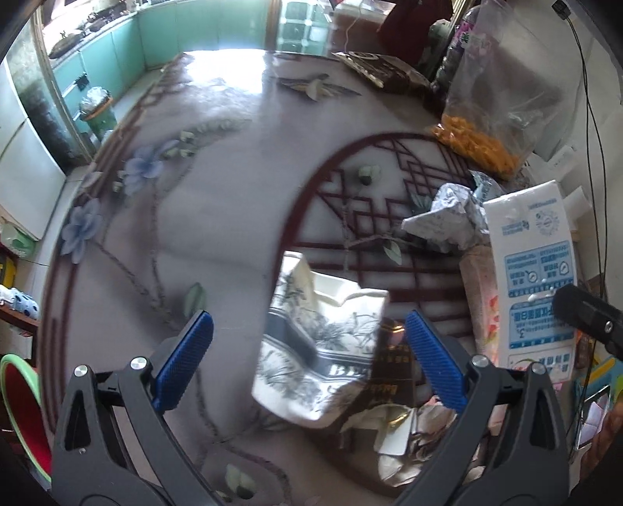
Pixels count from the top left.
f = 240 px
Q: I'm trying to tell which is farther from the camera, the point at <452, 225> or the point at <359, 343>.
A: The point at <452, 225>
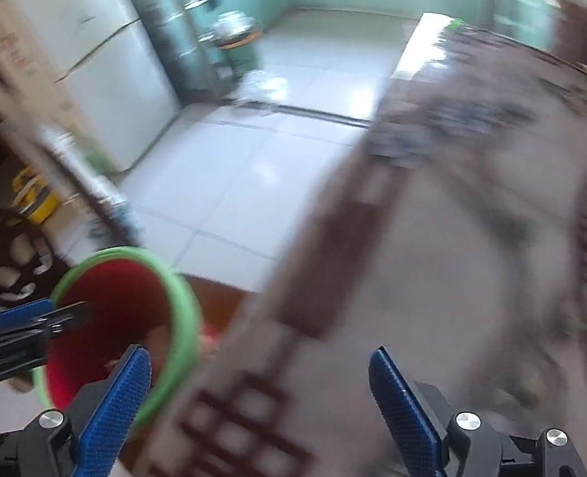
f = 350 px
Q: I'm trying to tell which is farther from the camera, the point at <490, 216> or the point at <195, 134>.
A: The point at <195, 134>
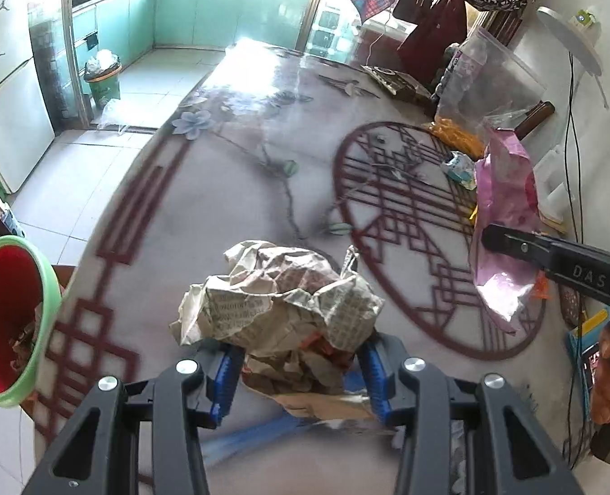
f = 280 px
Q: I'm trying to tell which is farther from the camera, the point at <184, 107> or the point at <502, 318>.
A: The point at <184, 107>
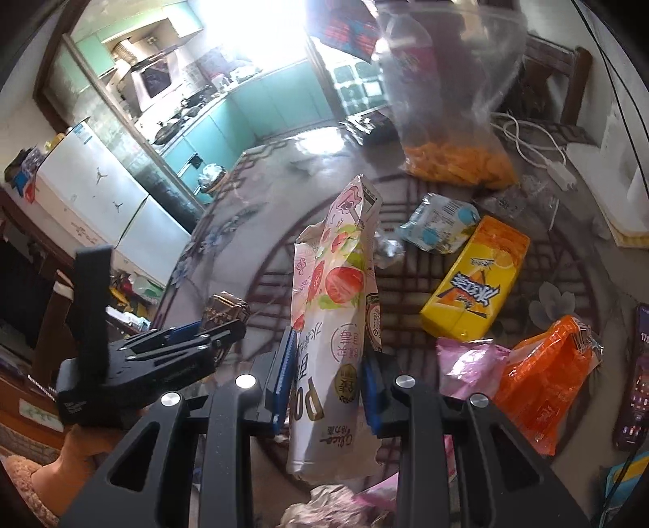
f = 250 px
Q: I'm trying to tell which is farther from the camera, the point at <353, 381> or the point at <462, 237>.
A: The point at <462, 237>
